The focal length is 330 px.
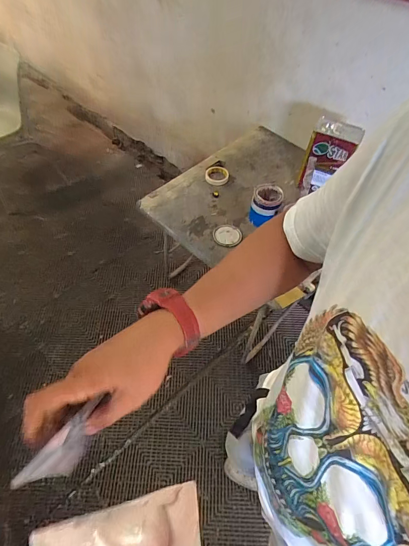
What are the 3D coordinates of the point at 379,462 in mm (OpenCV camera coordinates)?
(141, 153, 268)

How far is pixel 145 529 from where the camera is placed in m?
0.294

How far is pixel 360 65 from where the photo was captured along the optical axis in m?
1.147

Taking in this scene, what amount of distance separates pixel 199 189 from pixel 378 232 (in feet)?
3.650

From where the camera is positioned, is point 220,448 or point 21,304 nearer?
point 220,448

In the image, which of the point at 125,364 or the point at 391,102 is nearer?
the point at 125,364

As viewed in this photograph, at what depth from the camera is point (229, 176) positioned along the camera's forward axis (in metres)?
1.393

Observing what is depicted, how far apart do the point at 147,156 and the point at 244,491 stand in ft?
7.404

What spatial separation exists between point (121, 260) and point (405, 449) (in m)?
1.803

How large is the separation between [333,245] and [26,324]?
1.679 meters

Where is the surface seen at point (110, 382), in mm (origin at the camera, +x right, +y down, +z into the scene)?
(-90, 105, 320)

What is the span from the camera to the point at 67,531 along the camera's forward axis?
29.3 centimetres

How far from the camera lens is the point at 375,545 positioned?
280 mm

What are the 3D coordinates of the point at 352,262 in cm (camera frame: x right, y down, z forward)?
(13.2, -1.0, 29.7)

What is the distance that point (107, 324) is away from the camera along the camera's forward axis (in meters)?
1.684

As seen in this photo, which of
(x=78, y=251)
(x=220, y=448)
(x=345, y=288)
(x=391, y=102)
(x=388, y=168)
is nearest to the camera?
(x=388, y=168)

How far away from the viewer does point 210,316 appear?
1.320 ft

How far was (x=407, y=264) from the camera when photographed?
0.240m

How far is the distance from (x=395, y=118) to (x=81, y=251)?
1.870 m

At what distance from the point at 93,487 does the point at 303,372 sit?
1.243 metres

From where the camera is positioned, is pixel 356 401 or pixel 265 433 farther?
pixel 265 433

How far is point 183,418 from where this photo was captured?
141.4cm

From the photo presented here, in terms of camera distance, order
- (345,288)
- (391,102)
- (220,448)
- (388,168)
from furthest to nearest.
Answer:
(220,448) > (391,102) > (345,288) > (388,168)
